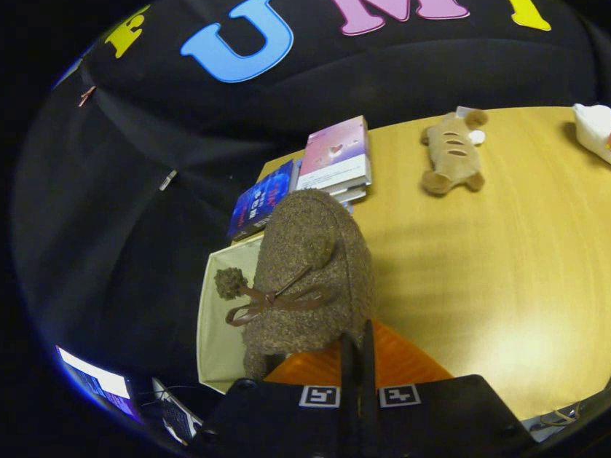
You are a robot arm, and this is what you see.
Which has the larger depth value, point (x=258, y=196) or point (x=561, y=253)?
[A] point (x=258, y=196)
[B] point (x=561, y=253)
A
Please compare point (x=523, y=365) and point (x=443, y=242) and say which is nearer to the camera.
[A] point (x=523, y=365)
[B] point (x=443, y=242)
A
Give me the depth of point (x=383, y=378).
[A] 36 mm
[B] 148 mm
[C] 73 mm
C
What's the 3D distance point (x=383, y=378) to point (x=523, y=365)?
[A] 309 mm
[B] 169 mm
A
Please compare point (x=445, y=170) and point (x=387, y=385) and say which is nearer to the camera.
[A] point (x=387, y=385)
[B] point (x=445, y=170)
A
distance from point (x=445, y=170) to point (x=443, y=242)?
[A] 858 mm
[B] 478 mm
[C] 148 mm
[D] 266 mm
C
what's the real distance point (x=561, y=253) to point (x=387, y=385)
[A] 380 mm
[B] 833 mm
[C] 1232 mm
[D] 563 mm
A
